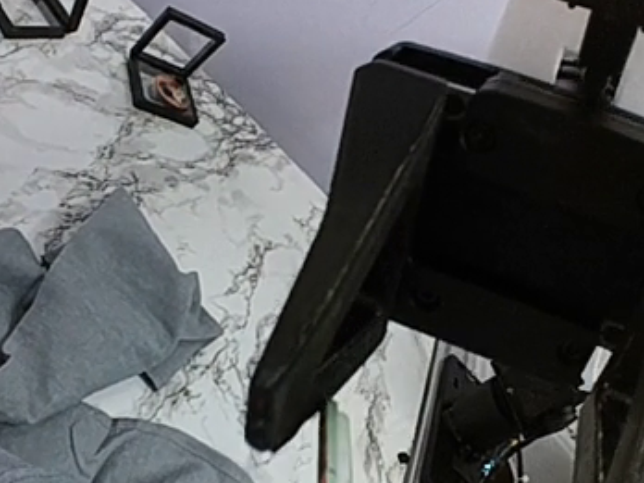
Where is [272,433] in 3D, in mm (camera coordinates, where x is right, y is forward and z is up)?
(-7, 87, -28)

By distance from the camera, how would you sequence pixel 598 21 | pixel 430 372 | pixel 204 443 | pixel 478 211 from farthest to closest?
pixel 430 372, pixel 204 443, pixel 478 211, pixel 598 21

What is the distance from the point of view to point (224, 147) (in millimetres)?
617

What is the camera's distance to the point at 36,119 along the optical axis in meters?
0.446

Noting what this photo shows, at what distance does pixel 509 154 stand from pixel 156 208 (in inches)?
15.61

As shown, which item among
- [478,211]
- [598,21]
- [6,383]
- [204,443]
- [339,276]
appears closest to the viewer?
[339,276]

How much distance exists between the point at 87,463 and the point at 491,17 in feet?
1.848

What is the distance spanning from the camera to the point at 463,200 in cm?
14.4

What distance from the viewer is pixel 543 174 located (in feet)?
0.418

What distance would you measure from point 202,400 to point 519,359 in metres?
0.290

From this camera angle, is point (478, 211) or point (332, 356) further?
point (478, 211)

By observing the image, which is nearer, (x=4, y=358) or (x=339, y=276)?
(x=339, y=276)

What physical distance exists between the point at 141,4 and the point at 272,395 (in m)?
0.737

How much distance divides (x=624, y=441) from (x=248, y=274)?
0.449m

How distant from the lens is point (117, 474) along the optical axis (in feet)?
1.002

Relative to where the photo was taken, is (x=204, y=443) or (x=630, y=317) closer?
(x=630, y=317)

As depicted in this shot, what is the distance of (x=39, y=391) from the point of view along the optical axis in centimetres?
29.3

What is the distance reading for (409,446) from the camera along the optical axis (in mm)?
523

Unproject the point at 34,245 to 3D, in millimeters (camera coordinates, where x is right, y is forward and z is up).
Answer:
(-186, 375, 0)

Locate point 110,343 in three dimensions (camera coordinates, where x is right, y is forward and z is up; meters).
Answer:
(-0.119, 0.335, -0.056)

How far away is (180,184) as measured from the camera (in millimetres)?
526

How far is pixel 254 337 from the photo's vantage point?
18.68 inches

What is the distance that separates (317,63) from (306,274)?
62.7 centimetres
